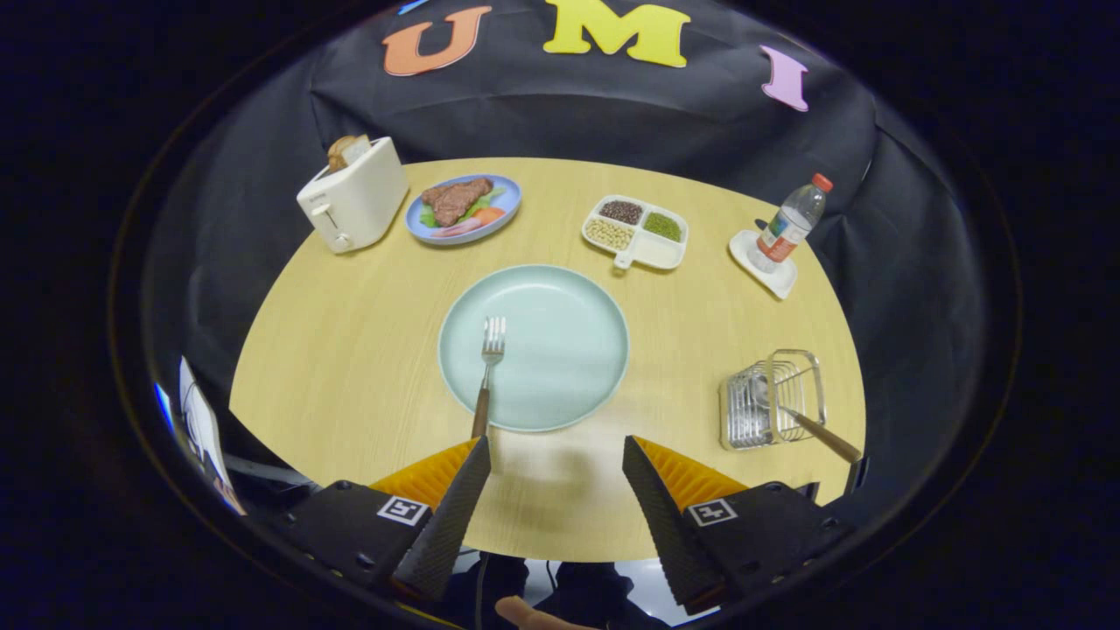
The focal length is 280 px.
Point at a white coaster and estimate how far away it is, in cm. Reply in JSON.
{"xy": [763, 262], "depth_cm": 38.5}
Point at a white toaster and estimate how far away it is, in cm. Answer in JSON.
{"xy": [353, 199], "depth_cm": 27.8}
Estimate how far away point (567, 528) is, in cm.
20.8
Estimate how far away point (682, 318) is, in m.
0.35
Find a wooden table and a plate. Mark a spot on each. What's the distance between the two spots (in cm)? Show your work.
Wooden table: pixel (351, 351), depth ~ 29.3 cm
Plate: pixel (560, 351), depth ~ 31.2 cm
Difference in the image plane ~ 28.2 cm
Depth difference = 31.2 - 29.3 = 1.9 cm
Total distance = sqrt(difference in the image plane**2 + depth difference**2) = sqrt(28.2**2 + 1.9**2) = 28.3 cm
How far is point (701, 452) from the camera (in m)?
0.26
